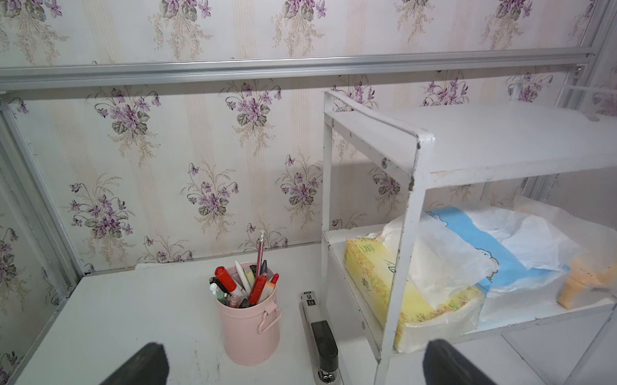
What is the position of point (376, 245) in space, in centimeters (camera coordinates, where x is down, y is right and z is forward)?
(6.1, 8.2, 33.1)

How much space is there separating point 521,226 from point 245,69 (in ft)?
1.51

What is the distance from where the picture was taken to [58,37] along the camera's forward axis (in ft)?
1.36

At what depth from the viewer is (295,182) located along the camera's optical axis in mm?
640

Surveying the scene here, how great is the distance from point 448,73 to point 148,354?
724mm

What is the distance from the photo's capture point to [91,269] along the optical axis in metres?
0.58

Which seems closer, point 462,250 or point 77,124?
point 462,250

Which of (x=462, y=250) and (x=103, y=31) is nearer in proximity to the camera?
(x=462, y=250)

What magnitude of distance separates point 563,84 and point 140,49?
3.119ft

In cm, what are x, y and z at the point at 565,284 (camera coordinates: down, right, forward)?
(9.2, 27.2, 29.7)

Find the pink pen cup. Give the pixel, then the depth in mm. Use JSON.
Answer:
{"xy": [247, 330], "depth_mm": 372}

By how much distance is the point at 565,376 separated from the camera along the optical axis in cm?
40.3

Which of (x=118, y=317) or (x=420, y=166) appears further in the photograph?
(x=118, y=317)

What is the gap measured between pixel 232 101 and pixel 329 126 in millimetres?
262

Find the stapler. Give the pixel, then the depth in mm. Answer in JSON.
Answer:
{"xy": [323, 343], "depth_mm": 378}

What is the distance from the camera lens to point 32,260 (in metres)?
0.49

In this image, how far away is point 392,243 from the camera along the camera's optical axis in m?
0.33

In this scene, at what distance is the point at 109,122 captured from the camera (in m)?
0.48

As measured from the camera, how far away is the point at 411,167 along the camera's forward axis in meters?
0.18
